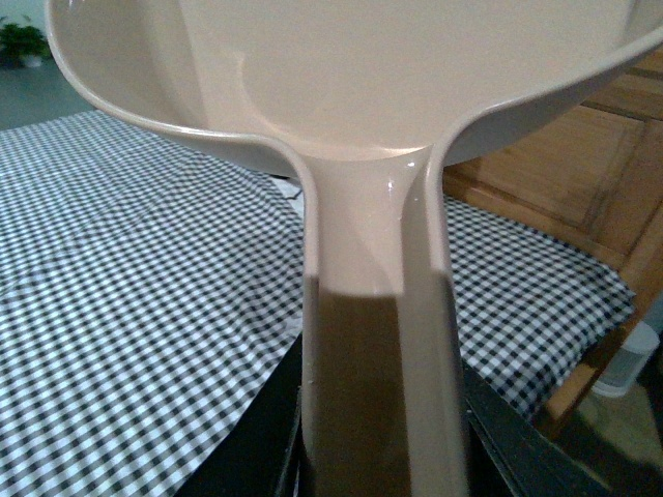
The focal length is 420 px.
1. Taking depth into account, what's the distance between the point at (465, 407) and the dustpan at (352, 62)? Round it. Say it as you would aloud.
fifteen centimetres
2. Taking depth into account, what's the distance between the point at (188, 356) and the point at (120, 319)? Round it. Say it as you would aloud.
thirteen centimetres
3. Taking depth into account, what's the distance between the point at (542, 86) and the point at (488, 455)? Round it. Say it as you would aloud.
seven centimetres
